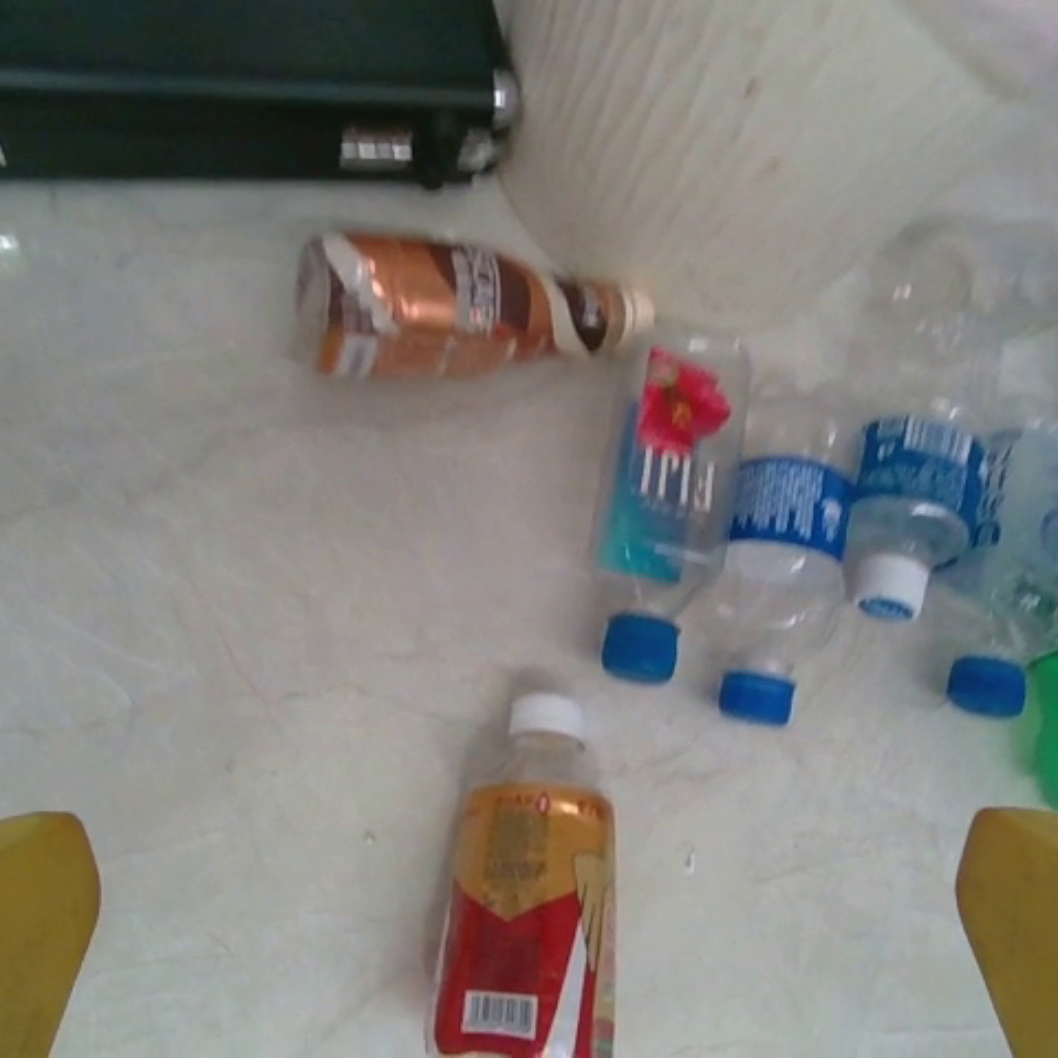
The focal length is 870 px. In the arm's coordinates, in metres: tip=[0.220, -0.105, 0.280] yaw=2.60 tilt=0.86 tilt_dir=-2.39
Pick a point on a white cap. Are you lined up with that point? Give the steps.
White cap: pixel (891, 583)
Spot straight below the gripper: (312, 857)
Offset right in the image ≈ 0.244 m
Offset up in the image ≈ 0.115 m
Image right, in the arm's axes = (cos(yaw), sin(yaw)) = (cos(2.60), sin(2.60)) = (-0.857, 0.516)
Image up, in the arm's axes = (-sin(yaw), cos(yaw)) = (-0.516, -0.857)
Move = offset right × image right + offset up × image up = 0.244 × (-0.857, 0.516) + 0.115 × (-0.516, -0.857) = (-0.268, 0.027) m
Target = tip + move = (0.220, -0.105) + (-0.268, 0.027) = (-0.048, -0.078) m
Length of the move = √((-0.268)² + 0.027²) = 0.269 m
Lined up (within 0.02 m)? 0.269 ≥ 0.02, so no
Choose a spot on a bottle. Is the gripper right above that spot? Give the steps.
Bottle: pixel (523, 986)
Spot straight below the gripper: (312, 857)
Offset right in the image ≈ 0.063 m
Offset up in the image ≈ -0.039 m
Image right, in the arm's axes = (cos(yaw), sin(yaw)) = (cos(2.60), sin(2.60)) = (-0.857, 0.516)
Image up, in the arm's axes = (-sin(yaw), cos(yaw)) = (-0.516, -0.857)
Move = offset right × image right + offset up × image up = 0.063 × (-0.857, 0.516) + (-0.039) × (-0.516, -0.857) = (-0.034, 0.066) m
Target = tip + move = (0.220, -0.105) + (-0.034, 0.066) = (0.186, -0.039) m
Length of the move = √((-0.034)² + 0.066²) = 0.074 m
Lined up (within 0.02 m)? 0.074 ≥ 0.02, so no
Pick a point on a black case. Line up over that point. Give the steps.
Black case: pixel (314, 89)
Spot straight below the gripper: (312, 857)
Offset right in the image ≈ -0.029 m
Offset up in the image ≈ 0.302 m
Image right, in the arm's axes = (cos(yaw), sin(yaw)) = (cos(2.60), sin(2.60)) = (-0.857, 0.516)
Image up, in the arm's axes = (-sin(yaw), cos(yaw)) = (-0.516, -0.857)
Move = offset right × image right + offset up × image up = -0.029 × (-0.857, 0.516) + 0.302 × (-0.516, -0.857) = (-0.131, -0.274) m
Target = tip + move = (0.220, -0.105) + (-0.131, -0.274) = (0.089, -0.379) m
Length of the move = √((-0.131)² + (-0.274)²) = 0.304 m
Lined up before moving (within 0.02 m)? 0.304 ≥ 0.02, so no
